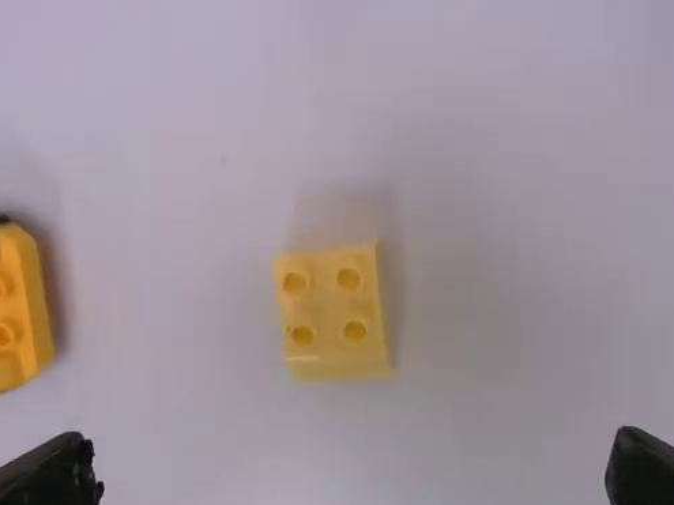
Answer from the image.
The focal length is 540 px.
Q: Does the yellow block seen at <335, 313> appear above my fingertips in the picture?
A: yes
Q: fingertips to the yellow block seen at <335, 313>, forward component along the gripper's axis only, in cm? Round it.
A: 7cm
